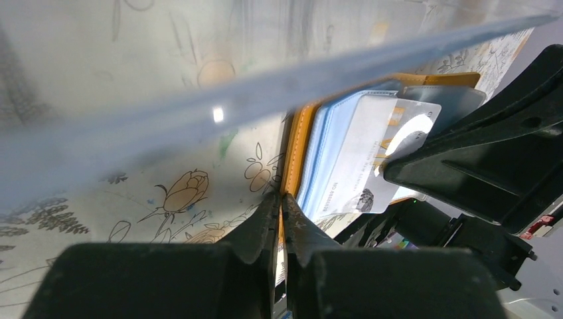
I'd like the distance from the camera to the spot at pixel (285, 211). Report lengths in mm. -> 123mm
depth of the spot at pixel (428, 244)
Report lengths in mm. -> 381mm
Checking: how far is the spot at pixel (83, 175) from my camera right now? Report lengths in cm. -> 7.5cm
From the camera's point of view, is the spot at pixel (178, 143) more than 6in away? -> no
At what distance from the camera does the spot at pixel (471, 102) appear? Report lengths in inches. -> 7.2in
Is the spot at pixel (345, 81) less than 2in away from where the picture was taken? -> no
